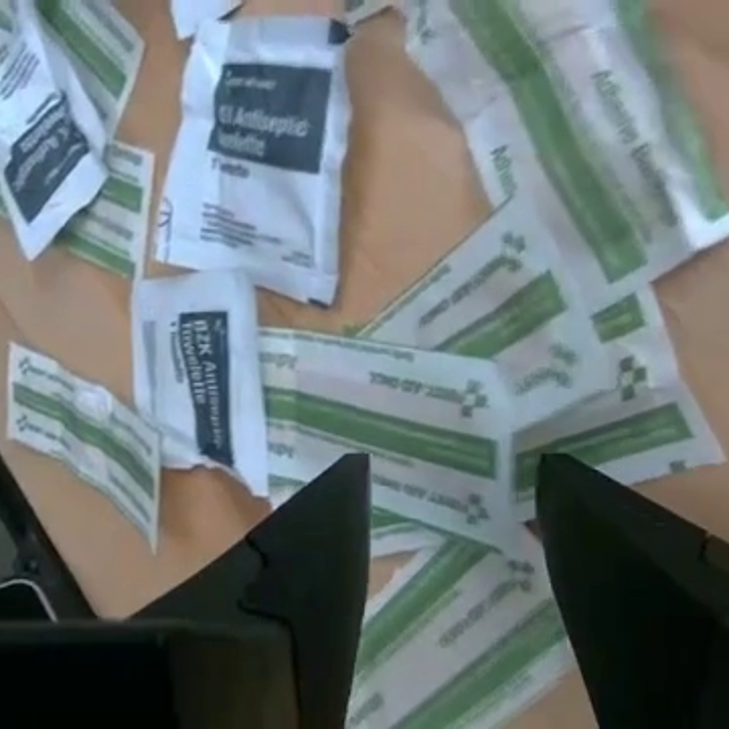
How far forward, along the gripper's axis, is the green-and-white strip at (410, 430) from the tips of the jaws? 1.9 cm.
